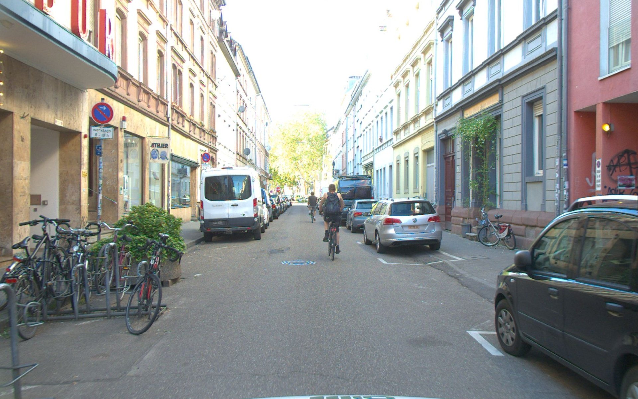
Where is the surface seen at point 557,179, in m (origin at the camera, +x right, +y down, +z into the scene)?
(5.40, -0.37, 12.41)

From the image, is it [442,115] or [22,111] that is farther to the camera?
[442,115]

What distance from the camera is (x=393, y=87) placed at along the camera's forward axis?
115ft

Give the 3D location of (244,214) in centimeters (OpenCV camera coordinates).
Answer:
(-275, 60, 1837)

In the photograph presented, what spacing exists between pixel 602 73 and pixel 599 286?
826 cm

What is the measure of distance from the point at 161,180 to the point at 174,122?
2919mm

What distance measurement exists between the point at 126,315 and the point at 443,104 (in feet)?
61.4

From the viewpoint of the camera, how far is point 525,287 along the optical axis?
516 cm

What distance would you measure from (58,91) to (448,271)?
9881 millimetres

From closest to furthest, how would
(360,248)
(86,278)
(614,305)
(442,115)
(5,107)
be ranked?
(614,305) < (86,278) < (5,107) < (360,248) < (442,115)

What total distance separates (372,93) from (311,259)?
34175mm

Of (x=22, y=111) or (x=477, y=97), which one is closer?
(x=22, y=111)

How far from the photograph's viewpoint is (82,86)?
1389 cm

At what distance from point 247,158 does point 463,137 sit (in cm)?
4401

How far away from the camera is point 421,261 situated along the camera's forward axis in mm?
13288

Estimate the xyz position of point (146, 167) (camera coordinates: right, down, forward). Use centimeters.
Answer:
(-677, -104, 2048)

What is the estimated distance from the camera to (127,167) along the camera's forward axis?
807 inches

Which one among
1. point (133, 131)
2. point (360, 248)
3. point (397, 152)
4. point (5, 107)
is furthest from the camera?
point (397, 152)

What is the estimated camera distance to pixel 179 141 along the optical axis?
84.3 feet

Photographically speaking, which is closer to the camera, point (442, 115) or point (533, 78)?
point (533, 78)

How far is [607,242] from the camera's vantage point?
4017mm

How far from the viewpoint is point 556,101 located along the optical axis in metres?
12.6

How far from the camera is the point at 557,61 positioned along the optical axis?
12.5 meters
